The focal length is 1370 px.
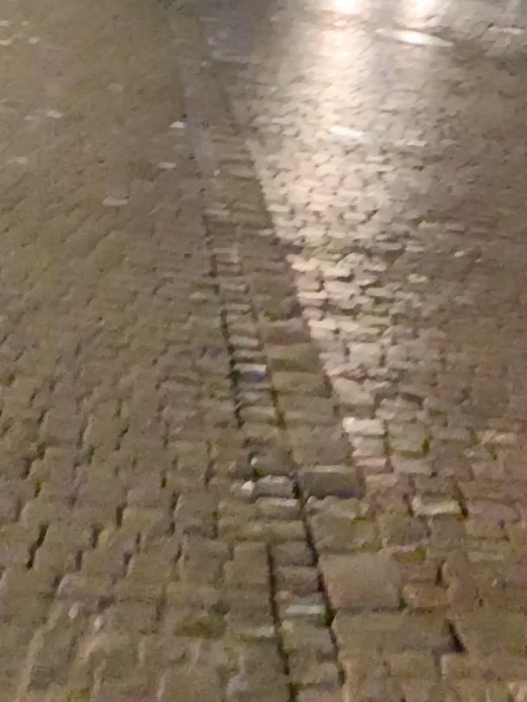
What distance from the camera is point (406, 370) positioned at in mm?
4001

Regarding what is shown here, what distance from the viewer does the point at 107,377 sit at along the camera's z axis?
11.9 ft

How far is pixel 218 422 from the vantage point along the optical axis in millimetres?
3467

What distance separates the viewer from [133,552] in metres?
2.77

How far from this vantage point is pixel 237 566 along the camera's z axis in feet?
9.16

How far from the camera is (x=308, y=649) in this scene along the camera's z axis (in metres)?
2.52

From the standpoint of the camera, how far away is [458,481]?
331cm
